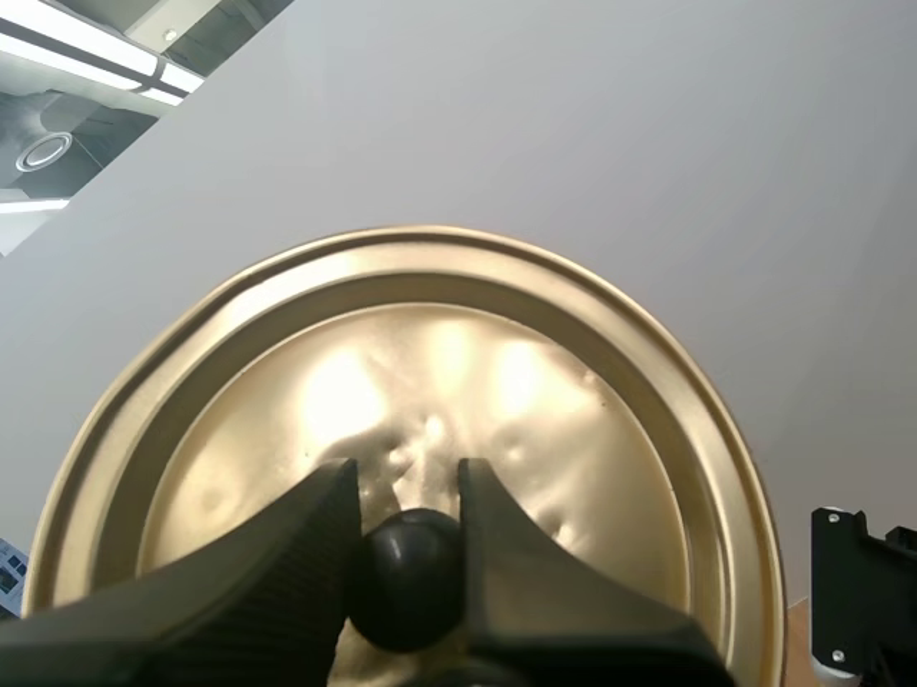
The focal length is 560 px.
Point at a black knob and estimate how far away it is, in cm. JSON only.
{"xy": [410, 580], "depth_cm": 11.1}
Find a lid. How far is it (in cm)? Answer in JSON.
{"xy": [572, 473], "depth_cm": 14.4}
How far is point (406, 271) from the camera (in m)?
0.146
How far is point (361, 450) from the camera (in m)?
0.143
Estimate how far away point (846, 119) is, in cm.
47.1
